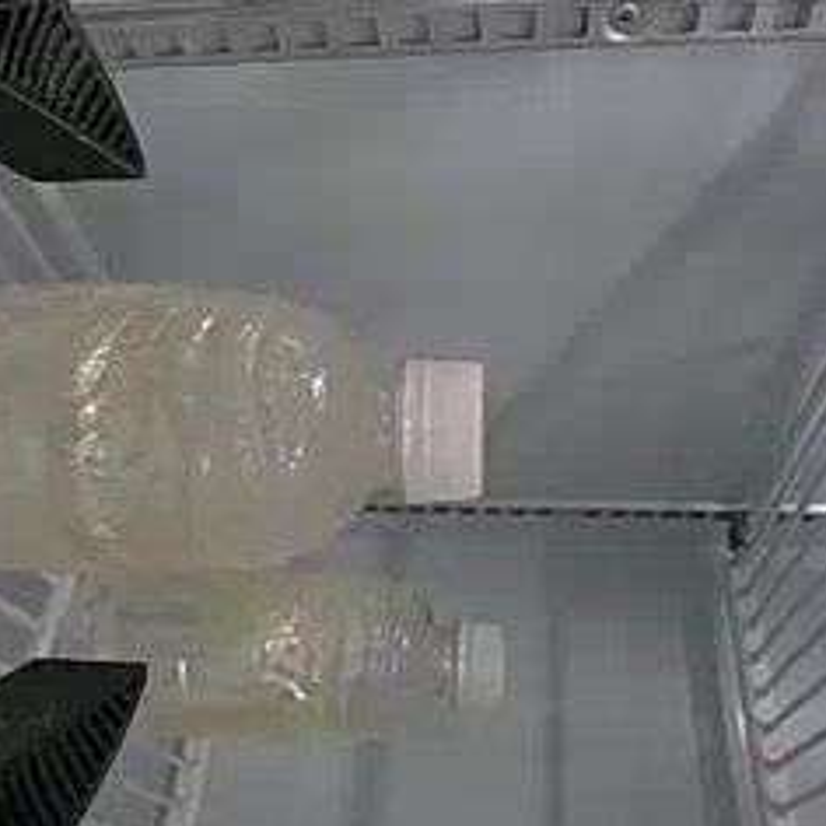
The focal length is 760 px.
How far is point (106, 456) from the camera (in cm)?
14.5
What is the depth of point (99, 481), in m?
0.15
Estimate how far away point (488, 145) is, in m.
0.24
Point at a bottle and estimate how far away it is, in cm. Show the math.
Position in the image: (71, 428)
Opposite edges: (141, 288), (141, 568)
Span in pixels = 568 − 288 = 280 px
Real span ≈ 5.7 cm
Distance from the camera = focal length × real span ÷ span in pixels = 760 × 5.7 ÷ 280 = 15.5 cm
